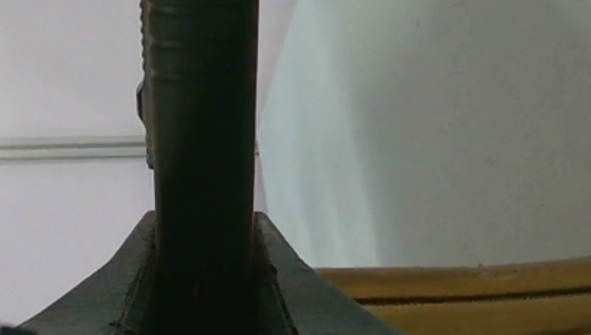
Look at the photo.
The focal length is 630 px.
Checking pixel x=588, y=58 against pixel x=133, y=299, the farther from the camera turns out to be pixel x=588, y=58.
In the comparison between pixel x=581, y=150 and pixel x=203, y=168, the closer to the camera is pixel x=203, y=168.
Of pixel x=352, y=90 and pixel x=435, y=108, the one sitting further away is pixel x=352, y=90.
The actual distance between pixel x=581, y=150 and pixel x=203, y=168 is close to 274 mm.
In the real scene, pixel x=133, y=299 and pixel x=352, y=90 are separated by 534 mm, point to point.
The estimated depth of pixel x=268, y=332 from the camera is 91 mm.
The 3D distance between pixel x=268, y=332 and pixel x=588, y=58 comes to 276 mm.
